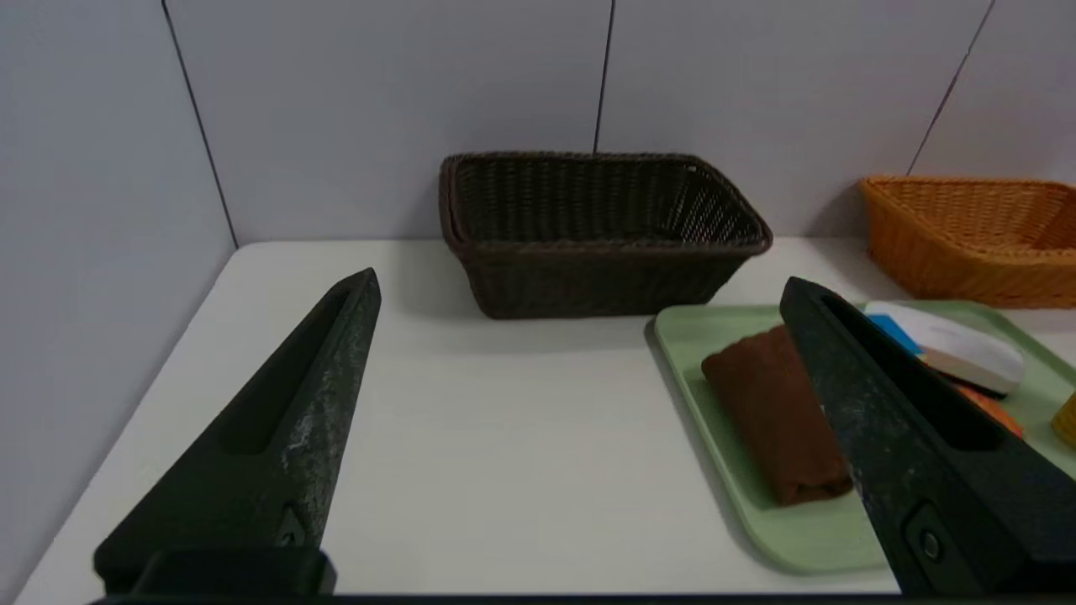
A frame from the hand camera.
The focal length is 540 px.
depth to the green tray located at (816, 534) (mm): 355
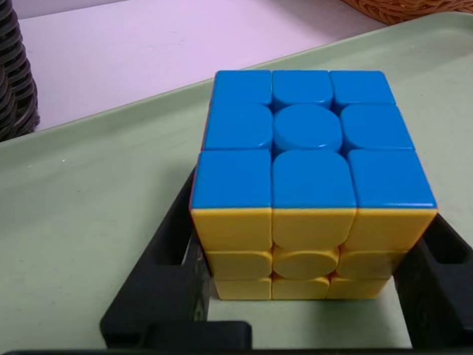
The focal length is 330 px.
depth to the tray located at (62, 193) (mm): 138
